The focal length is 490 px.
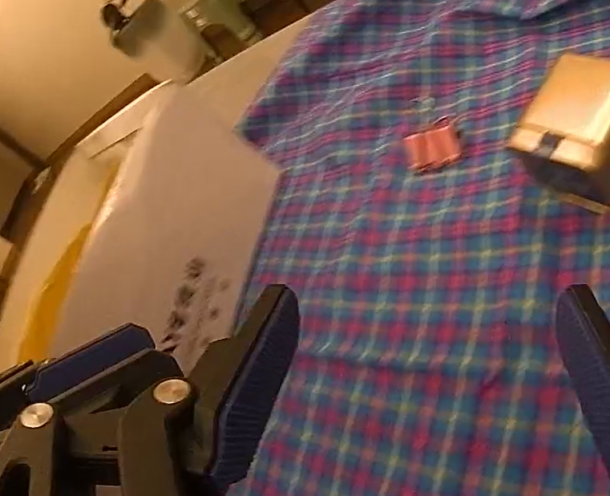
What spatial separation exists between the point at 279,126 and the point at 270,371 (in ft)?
1.16

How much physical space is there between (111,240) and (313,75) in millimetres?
225

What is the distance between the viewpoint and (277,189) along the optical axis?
1.274 feet

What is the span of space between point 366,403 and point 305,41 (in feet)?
1.27

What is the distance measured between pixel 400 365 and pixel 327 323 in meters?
0.06

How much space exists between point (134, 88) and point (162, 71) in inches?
37.31

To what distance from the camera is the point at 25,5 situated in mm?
2665

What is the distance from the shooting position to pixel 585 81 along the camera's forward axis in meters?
0.17

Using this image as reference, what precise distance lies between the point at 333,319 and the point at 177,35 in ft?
7.72

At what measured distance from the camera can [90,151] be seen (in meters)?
0.47

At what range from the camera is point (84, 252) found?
275mm

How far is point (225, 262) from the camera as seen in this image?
348 millimetres

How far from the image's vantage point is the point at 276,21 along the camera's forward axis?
6.314ft

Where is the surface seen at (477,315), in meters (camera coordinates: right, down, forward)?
(0.077, 0.032, 0.216)

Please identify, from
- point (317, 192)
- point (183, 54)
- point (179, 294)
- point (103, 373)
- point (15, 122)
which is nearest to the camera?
point (103, 373)

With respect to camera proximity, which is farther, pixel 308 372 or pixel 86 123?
pixel 86 123

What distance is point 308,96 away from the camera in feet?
1.36

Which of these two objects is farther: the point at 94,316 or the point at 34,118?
the point at 34,118

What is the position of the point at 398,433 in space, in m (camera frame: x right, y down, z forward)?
(0.040, 0.088, 0.219)

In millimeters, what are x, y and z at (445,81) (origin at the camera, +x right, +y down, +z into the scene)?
(89, -107, 297)

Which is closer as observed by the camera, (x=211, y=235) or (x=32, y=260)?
(x=211, y=235)

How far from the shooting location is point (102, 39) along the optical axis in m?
2.78

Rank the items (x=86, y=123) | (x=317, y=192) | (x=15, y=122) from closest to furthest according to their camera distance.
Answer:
(x=317, y=192), (x=86, y=123), (x=15, y=122)
